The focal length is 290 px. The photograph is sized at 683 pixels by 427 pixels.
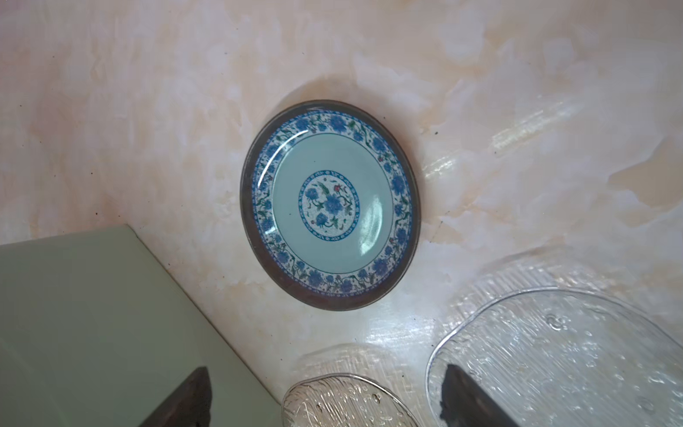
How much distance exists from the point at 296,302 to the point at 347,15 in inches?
8.73

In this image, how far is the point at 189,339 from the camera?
286 millimetres

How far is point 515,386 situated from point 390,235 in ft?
0.429

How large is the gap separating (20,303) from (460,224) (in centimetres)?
34.1

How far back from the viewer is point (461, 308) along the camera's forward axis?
21.5 cm

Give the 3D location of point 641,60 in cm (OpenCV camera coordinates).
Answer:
(15.3, -7.3, 16.1)

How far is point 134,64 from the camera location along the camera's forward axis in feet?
0.967

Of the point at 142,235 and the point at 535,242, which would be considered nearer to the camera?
the point at 535,242

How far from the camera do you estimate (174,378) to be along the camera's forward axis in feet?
0.814

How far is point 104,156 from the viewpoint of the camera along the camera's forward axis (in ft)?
1.118

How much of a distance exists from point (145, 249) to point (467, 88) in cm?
36.5

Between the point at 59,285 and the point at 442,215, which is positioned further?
the point at 59,285

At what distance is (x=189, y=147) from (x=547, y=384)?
34.8cm

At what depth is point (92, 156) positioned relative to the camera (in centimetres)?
35.1

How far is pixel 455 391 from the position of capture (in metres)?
0.094

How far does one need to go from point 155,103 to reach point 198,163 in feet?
0.260

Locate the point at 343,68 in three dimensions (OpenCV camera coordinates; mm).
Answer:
(1, -99, 216)

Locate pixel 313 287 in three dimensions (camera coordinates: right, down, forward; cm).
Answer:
(-2.5, 6.0, 24.9)

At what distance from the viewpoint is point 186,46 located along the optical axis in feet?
0.871

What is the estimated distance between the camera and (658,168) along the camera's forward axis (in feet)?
0.545

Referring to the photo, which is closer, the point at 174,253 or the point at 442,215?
the point at 442,215

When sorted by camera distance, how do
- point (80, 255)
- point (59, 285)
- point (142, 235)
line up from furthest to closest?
point (142, 235) → point (80, 255) → point (59, 285)

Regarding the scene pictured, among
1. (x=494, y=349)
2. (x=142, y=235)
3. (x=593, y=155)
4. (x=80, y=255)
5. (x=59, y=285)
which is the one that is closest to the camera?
(x=593, y=155)
